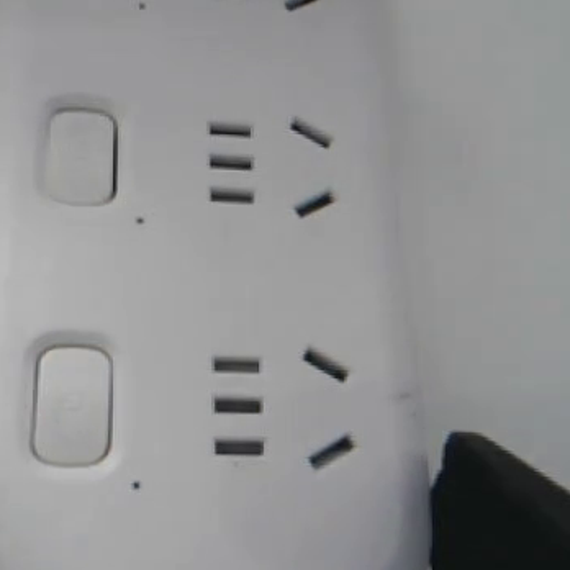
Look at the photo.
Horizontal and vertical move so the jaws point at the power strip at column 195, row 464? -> That's 0.0 inches to the left and 0.4 inches up.
